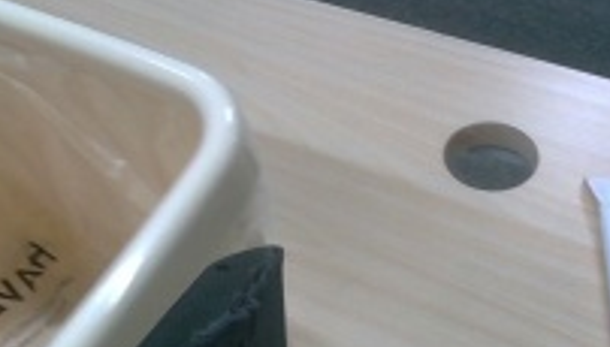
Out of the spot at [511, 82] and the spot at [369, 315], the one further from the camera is the spot at [511, 82].
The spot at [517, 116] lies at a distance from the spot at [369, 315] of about 15 centimeters.
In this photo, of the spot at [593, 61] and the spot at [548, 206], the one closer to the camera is the spot at [548, 206].
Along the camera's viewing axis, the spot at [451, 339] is 27 centimeters out.
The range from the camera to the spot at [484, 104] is 36 centimeters.
